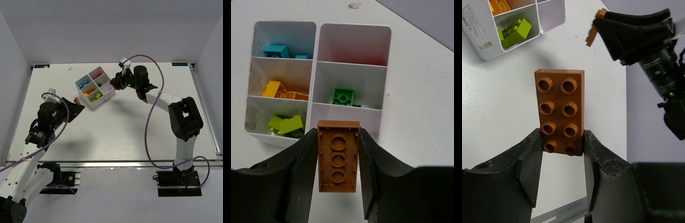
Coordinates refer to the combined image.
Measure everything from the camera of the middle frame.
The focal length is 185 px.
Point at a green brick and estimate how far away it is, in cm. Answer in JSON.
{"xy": [343, 96], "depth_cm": 29.3}
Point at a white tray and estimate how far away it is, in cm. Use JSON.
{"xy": [317, 43], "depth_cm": 24.2}
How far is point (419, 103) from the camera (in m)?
0.33
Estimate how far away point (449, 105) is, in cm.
32.3
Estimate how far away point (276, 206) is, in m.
0.06
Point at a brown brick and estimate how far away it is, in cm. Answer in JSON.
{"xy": [338, 157], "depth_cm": 14.7}
